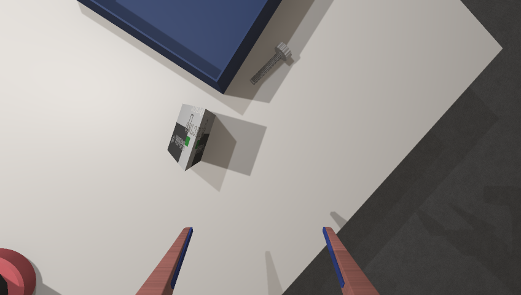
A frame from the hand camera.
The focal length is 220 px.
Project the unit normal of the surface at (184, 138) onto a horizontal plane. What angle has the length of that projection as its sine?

Around 61°

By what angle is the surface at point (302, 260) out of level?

Around 0°

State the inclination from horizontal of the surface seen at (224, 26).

Around 0°

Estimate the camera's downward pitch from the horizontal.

Around 84°

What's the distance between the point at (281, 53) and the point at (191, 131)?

Around 161 mm

